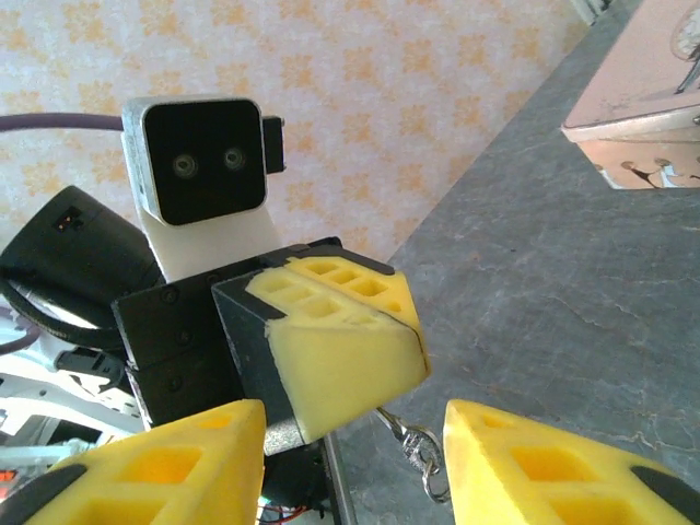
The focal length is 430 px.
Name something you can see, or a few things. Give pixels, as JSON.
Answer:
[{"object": "thin link", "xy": [421, 451]}]

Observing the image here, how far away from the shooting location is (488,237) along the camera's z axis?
0.518 m

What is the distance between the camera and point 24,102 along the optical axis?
57.6cm

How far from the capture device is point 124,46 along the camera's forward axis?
0.578m

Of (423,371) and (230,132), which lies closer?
(423,371)

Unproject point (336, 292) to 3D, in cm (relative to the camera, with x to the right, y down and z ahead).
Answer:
(-0.5, 1.0, 12.6)

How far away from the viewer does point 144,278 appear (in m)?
0.209

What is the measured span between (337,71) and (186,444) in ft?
2.158

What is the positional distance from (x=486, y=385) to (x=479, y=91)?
51.2cm

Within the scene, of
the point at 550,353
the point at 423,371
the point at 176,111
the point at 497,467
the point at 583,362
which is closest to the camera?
the point at 497,467

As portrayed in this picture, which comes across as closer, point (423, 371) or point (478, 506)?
point (478, 506)

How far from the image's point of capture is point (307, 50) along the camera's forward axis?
2.066 ft

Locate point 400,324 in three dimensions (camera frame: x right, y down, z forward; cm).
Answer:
(1.2, 1.6, 10.8)

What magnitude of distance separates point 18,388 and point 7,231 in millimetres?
343

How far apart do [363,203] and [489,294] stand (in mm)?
328

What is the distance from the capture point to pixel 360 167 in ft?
2.315

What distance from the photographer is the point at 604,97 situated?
35.9 cm

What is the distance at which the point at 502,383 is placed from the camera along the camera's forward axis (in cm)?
37.6
